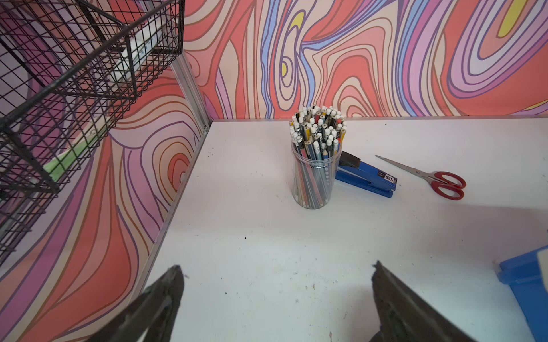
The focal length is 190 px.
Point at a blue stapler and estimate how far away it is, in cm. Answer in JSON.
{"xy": [356, 172], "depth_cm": 40.6}
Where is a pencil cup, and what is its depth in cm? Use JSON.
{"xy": [312, 172], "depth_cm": 32.0}
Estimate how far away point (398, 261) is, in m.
0.336
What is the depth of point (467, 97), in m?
0.518
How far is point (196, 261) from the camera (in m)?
0.365
